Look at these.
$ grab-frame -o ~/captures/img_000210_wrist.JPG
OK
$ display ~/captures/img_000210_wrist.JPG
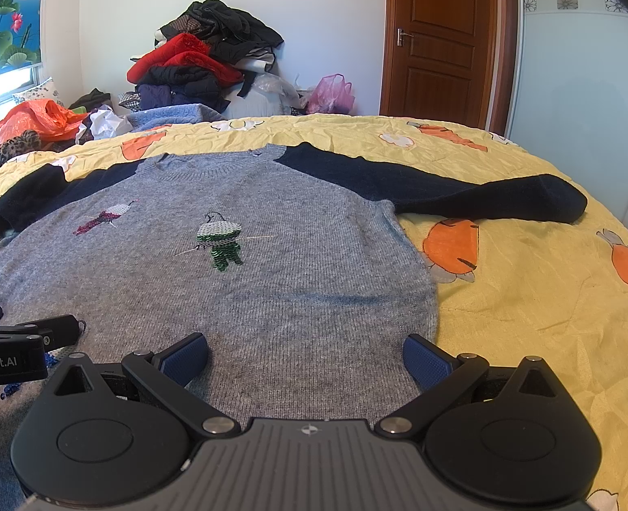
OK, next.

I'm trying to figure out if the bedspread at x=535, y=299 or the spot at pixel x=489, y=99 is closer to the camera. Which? The bedspread at x=535, y=299.
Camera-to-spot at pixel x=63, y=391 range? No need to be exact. 2 inches.
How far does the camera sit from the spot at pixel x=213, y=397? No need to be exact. 5 inches.
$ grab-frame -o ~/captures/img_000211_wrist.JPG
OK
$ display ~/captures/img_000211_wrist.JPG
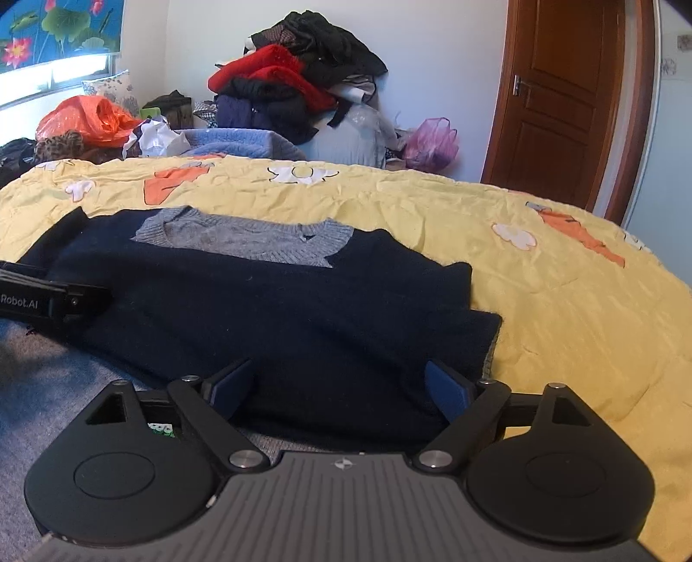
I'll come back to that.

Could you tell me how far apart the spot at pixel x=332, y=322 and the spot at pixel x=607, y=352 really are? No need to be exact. 8 inches.
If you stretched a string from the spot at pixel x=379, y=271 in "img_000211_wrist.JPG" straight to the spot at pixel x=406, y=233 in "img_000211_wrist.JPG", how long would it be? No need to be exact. 3 inches.
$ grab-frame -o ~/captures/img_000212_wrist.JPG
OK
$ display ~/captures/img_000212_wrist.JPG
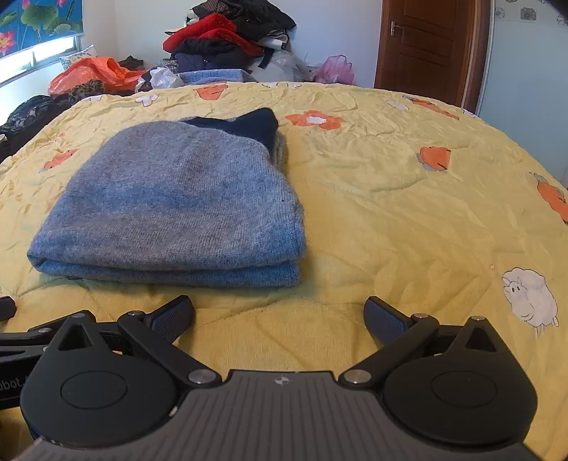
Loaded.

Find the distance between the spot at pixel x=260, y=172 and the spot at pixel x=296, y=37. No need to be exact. 94 inches.
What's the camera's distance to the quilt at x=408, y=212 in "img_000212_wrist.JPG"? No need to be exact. 8 inches.
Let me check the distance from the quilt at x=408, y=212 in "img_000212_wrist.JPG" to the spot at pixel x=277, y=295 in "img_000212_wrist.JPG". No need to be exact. 6 inches.
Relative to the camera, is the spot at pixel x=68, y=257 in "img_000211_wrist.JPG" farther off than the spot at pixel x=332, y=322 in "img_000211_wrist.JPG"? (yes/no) Yes.
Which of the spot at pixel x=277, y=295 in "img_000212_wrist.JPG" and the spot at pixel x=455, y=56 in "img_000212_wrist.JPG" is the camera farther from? The spot at pixel x=455, y=56 in "img_000212_wrist.JPG".
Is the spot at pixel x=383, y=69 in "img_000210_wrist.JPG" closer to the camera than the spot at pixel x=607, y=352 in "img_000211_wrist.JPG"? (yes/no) No.
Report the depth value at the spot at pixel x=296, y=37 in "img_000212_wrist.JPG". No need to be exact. 72 inches.
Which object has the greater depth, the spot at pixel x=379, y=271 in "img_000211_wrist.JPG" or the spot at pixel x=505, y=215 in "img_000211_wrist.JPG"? The spot at pixel x=505, y=215 in "img_000211_wrist.JPG".
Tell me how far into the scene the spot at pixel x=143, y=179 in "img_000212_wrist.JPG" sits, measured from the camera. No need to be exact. 7 inches.
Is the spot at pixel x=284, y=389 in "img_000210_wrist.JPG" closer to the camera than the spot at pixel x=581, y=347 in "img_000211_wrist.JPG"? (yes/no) Yes.
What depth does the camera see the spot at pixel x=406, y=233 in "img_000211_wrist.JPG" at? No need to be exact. 12 inches.
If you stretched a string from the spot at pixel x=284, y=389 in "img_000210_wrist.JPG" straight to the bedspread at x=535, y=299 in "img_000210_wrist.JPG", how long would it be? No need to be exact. 7 inches.
